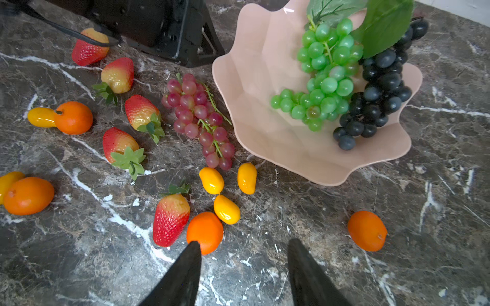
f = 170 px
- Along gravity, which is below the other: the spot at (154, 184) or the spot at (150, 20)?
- The spot at (154, 184)
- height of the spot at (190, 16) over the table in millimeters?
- Around 117 mm
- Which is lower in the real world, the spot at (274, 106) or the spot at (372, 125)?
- The spot at (274, 106)
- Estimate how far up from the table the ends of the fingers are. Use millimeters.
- Around 142 mm
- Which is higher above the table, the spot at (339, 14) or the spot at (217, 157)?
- The spot at (339, 14)
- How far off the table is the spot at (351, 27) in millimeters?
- Around 77 mm
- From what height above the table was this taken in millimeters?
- Around 245 mm
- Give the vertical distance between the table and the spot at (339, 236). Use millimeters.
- Around 0 mm
